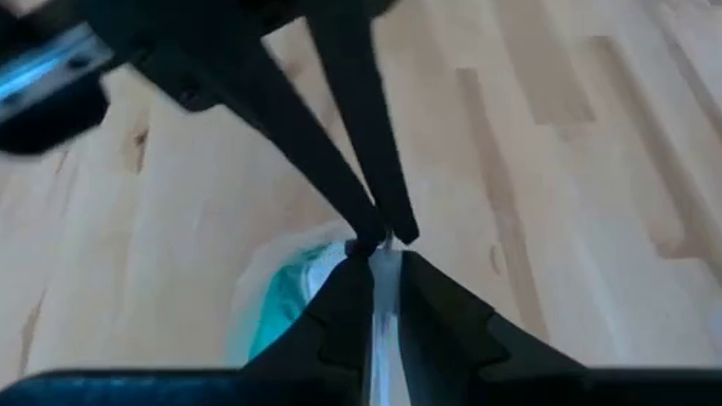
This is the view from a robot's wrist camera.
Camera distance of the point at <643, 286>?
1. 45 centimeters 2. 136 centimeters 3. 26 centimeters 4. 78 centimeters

3

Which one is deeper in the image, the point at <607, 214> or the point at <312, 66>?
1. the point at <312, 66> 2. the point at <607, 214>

1

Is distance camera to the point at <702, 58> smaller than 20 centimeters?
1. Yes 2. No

2

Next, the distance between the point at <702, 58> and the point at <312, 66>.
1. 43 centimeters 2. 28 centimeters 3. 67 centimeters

2

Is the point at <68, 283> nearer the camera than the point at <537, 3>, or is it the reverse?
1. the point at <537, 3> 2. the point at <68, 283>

2

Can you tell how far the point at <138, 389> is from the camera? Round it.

3 centimeters

